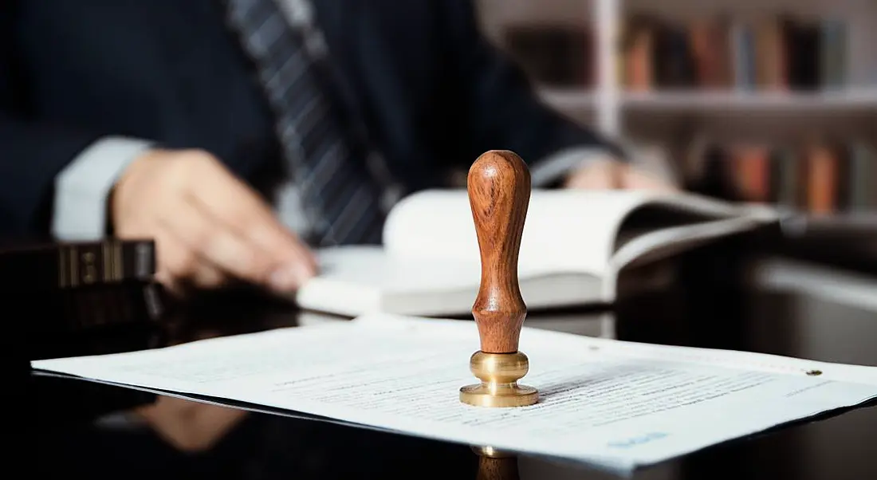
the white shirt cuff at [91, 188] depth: 126.3 centimeters
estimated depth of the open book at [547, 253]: 119.1 centimeters
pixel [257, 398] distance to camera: 81.9 centimeters
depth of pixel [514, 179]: 80.1 centimeters
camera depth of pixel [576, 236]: 116.6 centimeters
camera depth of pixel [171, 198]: 121.4 centimeters
